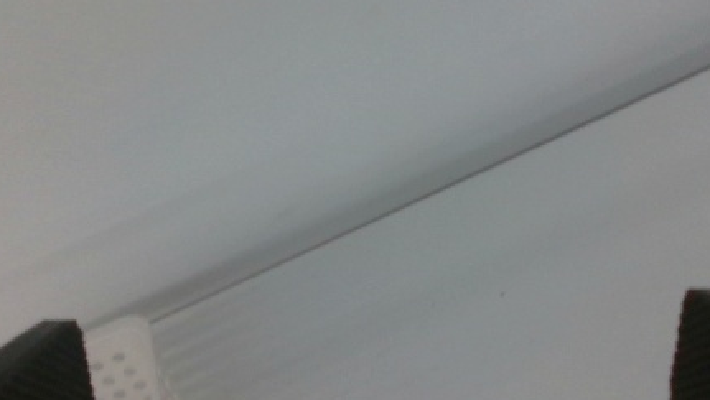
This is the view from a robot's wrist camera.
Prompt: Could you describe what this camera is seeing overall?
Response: The view is mostly plain, pale grey-white surfaces, divided by a thin dark line running diagonally. A white piece with round holes shows at the lower left, and dark, ridged gripper fingers poke in at both lower corners.

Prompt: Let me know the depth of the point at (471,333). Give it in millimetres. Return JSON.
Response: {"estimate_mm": 599}

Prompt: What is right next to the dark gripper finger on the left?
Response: A white object with holes

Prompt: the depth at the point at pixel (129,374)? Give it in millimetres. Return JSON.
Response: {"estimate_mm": 544}

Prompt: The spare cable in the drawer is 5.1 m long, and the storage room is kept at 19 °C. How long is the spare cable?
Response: The spare cable is 5.1 m long.

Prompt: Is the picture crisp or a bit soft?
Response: A bit soft and grainy

